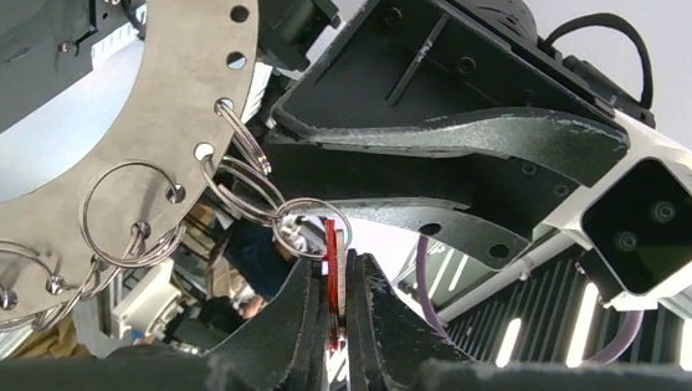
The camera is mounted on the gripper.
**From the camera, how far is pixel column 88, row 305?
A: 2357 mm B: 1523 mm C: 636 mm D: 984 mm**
D

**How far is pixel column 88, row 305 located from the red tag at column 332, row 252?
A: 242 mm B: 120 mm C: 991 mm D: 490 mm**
C

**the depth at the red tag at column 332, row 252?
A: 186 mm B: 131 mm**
B

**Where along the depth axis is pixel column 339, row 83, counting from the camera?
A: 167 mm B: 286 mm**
A

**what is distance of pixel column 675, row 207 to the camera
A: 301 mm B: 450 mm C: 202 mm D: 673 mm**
C

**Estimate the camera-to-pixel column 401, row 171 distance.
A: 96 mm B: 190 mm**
B

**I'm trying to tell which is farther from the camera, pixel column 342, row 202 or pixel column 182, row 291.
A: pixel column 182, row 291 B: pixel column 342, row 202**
A

